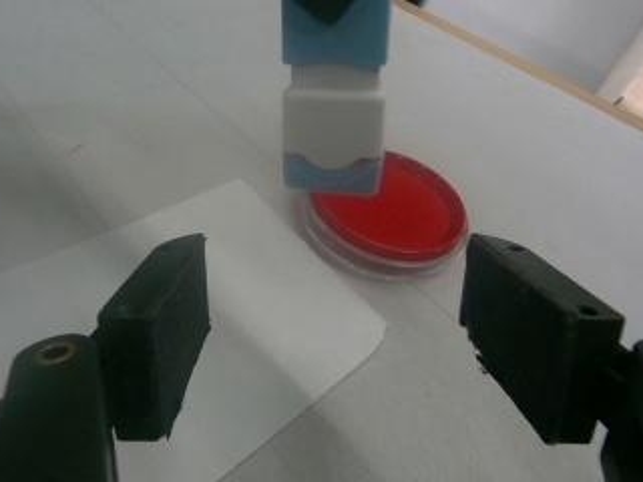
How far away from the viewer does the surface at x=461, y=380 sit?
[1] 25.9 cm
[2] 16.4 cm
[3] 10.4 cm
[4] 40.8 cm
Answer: [2]
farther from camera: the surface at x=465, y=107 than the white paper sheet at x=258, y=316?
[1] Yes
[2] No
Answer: [1]
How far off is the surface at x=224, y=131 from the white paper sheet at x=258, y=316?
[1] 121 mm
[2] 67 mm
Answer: [1]
